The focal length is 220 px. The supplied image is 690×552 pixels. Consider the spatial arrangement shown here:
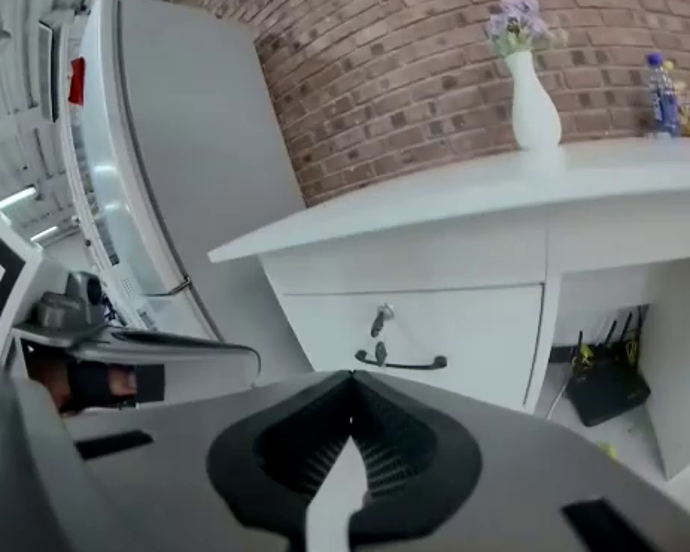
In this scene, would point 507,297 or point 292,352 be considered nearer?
point 507,297

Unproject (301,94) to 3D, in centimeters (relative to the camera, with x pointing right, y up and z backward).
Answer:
(-16.4, 65.2, -67.3)

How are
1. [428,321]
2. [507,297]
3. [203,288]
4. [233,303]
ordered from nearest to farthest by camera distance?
[507,297] < [428,321] < [203,288] < [233,303]

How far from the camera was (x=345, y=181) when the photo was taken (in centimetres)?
76.6

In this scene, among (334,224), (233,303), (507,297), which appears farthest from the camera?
(233,303)

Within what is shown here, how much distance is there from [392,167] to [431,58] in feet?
1.146

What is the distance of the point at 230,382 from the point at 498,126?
755 mm

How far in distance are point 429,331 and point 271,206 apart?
2.050 feet

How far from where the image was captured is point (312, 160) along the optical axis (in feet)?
2.581

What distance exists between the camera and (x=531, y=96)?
0.288 meters

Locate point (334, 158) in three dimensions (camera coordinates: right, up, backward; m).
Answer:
(-0.040, 0.415, -0.743)

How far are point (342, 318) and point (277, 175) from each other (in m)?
0.623

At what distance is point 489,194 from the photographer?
0.091 metres

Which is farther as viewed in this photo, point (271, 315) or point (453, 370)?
point (271, 315)

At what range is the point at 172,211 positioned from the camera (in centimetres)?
42.4

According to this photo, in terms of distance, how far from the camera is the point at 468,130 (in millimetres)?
509

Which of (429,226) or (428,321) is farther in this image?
(428,321)

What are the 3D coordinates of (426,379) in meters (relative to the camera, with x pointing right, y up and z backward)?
(0.100, -0.129, -0.257)

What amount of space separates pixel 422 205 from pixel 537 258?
0.372 feet

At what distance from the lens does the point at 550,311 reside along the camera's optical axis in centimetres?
15.0

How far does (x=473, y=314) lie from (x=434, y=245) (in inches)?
3.02

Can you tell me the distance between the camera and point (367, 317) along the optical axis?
0.253m

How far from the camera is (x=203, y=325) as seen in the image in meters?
0.482
